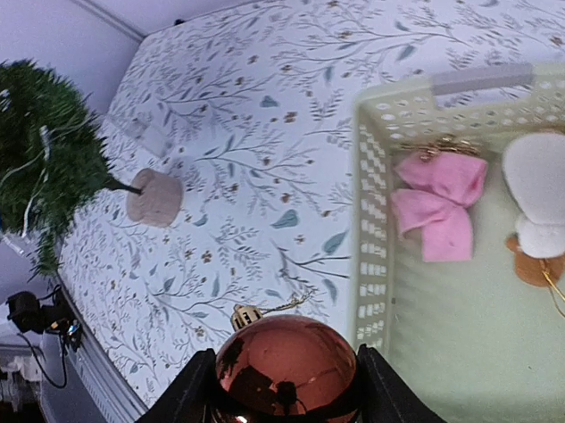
(1) Report the depth value at the pink bow at column 436, row 207.
Solution: 219 mm
(2) depth of the spot at column 67, row 374
Solution: 558 mm
(3) Figure out whether the pale green perforated basket at column 370, row 219 or the spot at column 270, row 105 is nearer the camera.
Solution: The pale green perforated basket at column 370, row 219
(4) Depth reading at the copper-red bauble at column 286, row 371?
Solution: 69 mm
(5) How far into the scene is the spot at column 438, row 363, counting from the camera?
Solution: 209 mm
(6) Can you measure the copper-red bauble at column 286, row 371 to the pink bow at column 436, row 207?
Solution: 197 mm
(7) What's the straight distance from the spot at column 45, row 53 over to the pale green perforated basket at column 370, row 219?
Solution: 863 mm
